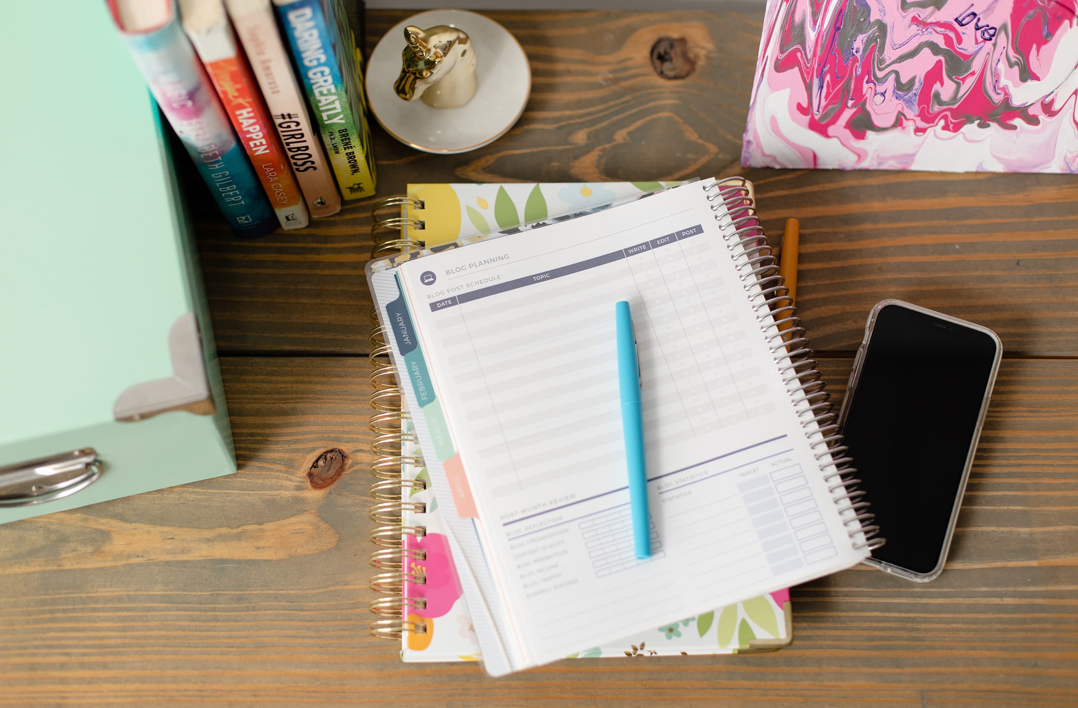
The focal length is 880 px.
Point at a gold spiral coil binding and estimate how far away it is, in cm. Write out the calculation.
Position in the image: (390, 449)
Edge pixels: (390, 197), (393, 637)
Apparent size = sqrt((393 - 390)^2 + (637 - 197)^2) = 440 px
Real size ≈ 24.6 cm
Distance = focal length * real size / apparent size = 880 * 24.6 / 440 = 49.2 cm
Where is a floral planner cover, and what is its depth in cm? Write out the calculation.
Position in the image: (437, 564)
Edge pixels: (469, 186), (598, 654)
Apparent size = sqrt((598 - 469)^2 + (654 - 186)^2) = 485 px
Real size ≈ 26.1 cm
Distance = focal length * real size / apparent size = 880 * 26.1 / 485 = 47.4 cm
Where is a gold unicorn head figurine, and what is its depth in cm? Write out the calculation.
Position in the image: (437, 67)
Edge pixels: (426, 29), (449, 107)
Apparent size = sqrt((449 - 426)^2 + (107 - 29)^2) = 81 px
Real size ≈ 4.6 cm
Distance = focal length * real size / apparent size = 880 * 4.6 / 81 = 50.0 cm
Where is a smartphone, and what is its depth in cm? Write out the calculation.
Position in the image: (916, 427)
Edge pixels: (908, 577), (925, 308)
Apparent size = sqrt((925 - 908)^2 + (577 - 308)^2) = 270 px
Real size ≈ 15.1 cm
Distance = focal length * real size / apparent size = 880 * 15.1 / 270 = 49.2 cm
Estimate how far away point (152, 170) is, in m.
0.423
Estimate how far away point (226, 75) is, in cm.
41.3
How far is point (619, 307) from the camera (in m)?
0.465
